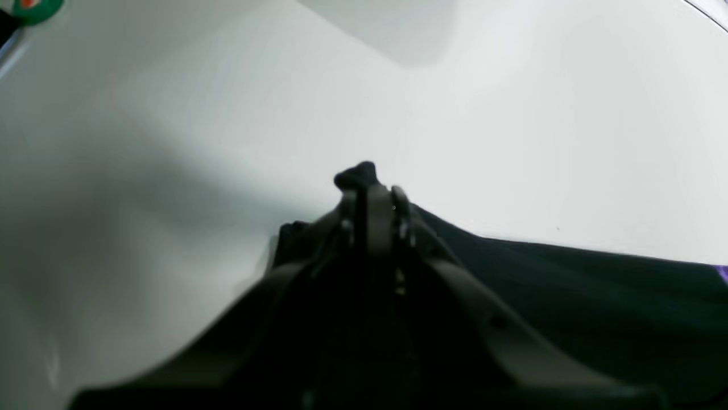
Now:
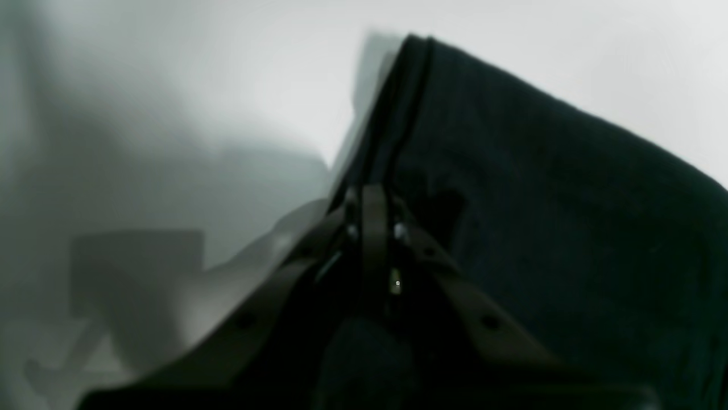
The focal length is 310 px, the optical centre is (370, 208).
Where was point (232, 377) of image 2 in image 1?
on the gripper
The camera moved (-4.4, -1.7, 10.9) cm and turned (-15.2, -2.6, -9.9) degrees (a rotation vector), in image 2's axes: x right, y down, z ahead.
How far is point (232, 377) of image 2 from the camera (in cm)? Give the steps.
Same point in image 1: it moves with the camera, so can't triangulate
Depth: about 5.0 cm
